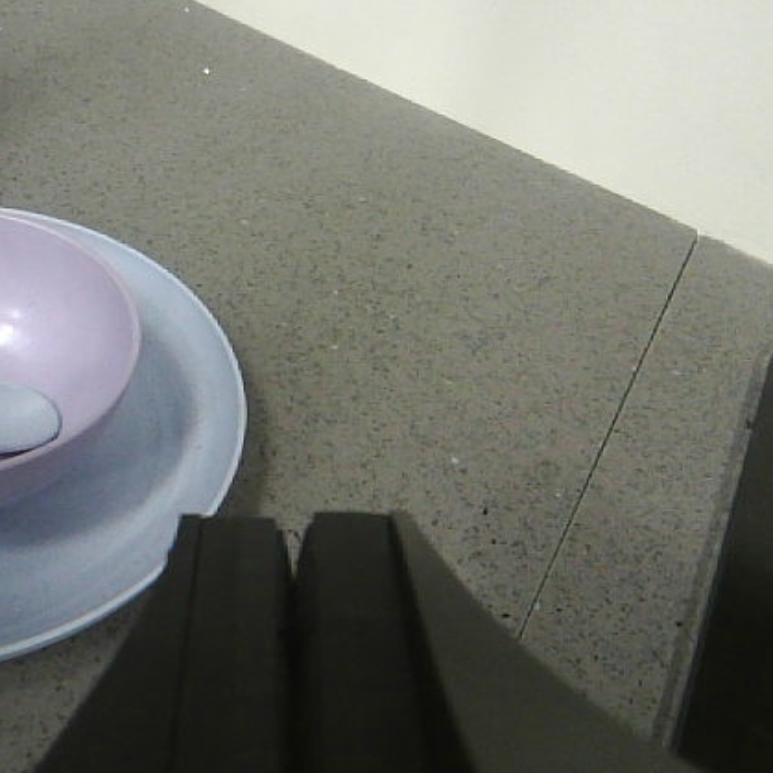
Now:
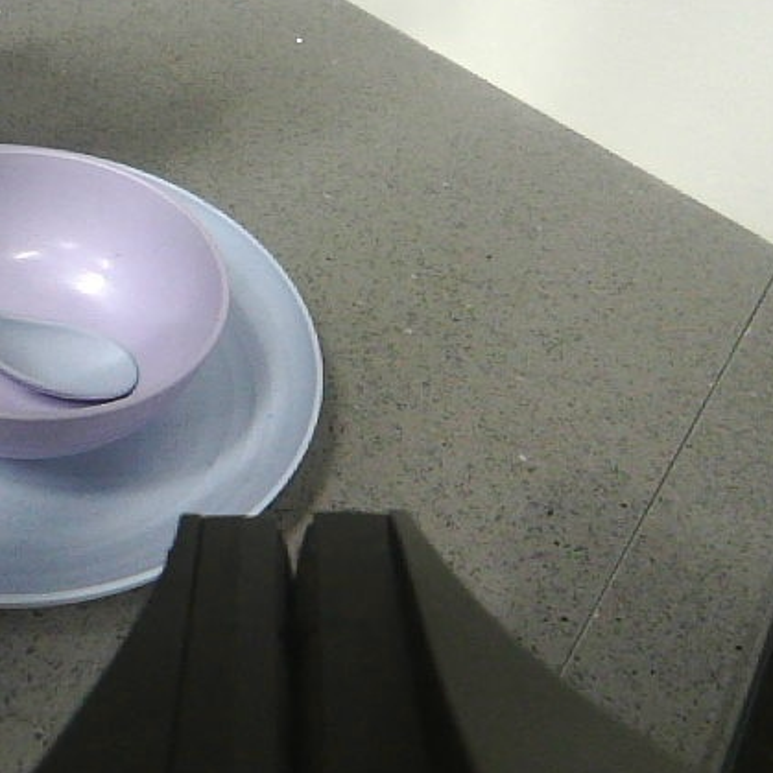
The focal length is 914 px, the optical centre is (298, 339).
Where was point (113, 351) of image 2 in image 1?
[33, 400]
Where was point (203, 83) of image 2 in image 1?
[113, 123]
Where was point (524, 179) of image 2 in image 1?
[439, 186]
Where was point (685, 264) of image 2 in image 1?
[601, 253]
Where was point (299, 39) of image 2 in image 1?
[207, 70]
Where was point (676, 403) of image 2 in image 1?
[601, 389]
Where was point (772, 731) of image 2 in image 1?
[716, 702]
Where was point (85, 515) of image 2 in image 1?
[16, 569]
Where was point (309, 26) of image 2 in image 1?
[216, 57]
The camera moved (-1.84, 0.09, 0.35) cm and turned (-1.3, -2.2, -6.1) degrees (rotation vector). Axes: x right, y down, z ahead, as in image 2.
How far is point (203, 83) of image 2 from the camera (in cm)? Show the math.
In image 1: (113, 123)
Lens distortion: small
With the camera's turn undone = (113, 123) rotated by (1.3, 2.2, 6.1) degrees = (173, 86)
Parallax in x = 173 - 203 = -30 px
Pixels from centre = 173 - 298 = -125 px
Depth = (focal length * move right - pixels from centre * move ahead) / parallax = (914 * (-1.84) - (-125) * 0.35) / (-30) = (-1681.76 - (-43.75)) / (-30) = -1638.01 / (-30) = 54.6 cm
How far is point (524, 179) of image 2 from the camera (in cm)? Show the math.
In image 1: (439, 186)
Lens distortion: small
With the camera's turn undone = (439, 186) rotated by (1.3, 2.2, 6.1) degrees = (493, 181)
Parallax in x = 493 - 524 = -31 px
Pixels from centre = 493 - 298 = 195 px
Depth = (focal length * move right - pixels from centre * move ahead) / parallax = (914 * (-1.84) - 195 * 0.35) / (-31) = (-1681.76 - 68.25) / (-31) = -1750.01 / (-31) = 56.5 cm
